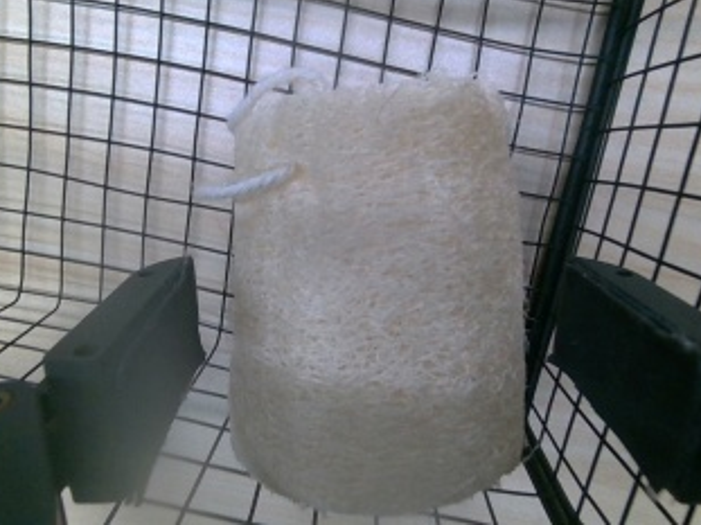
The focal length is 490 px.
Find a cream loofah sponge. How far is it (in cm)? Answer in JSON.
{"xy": [377, 289], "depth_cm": 8.6}
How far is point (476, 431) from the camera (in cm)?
8.9
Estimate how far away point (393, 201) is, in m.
0.084
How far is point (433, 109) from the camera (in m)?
0.084
